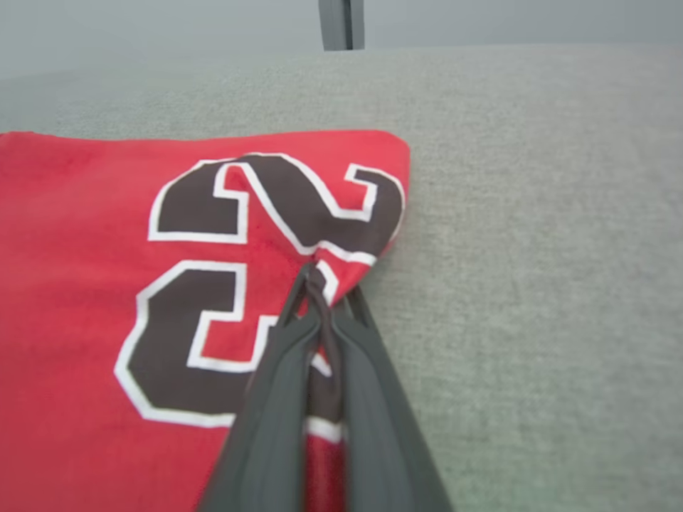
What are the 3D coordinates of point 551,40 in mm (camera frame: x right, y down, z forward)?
(286, -293, 466)

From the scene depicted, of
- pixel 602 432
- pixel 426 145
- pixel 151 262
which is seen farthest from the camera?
pixel 426 145

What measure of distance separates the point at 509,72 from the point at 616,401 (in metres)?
0.191

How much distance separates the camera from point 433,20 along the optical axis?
47.1 cm

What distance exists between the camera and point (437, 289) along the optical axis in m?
0.113

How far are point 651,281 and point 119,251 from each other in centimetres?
17.9

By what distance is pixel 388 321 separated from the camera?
0.108m

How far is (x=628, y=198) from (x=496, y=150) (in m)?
0.053

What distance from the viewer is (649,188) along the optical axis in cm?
13.6

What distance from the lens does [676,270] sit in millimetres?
112

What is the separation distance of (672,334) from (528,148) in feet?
0.296

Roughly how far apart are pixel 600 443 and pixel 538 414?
0.015 meters

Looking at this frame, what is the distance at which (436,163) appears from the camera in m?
0.152

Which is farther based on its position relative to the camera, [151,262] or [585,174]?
[585,174]

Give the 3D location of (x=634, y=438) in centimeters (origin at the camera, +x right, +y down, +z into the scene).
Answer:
(7.3, 4.5, 8.5)

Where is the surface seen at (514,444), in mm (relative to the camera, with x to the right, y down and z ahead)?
(43, 47, 87)

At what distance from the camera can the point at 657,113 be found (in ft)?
0.554

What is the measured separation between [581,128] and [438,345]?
0.136 metres

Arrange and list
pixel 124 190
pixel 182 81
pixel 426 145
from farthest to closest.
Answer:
1. pixel 182 81
2. pixel 426 145
3. pixel 124 190

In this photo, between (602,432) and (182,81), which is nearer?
(602,432)

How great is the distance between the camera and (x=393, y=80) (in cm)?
21.0

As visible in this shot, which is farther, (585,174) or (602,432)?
(585,174)

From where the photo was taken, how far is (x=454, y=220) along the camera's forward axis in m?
0.131
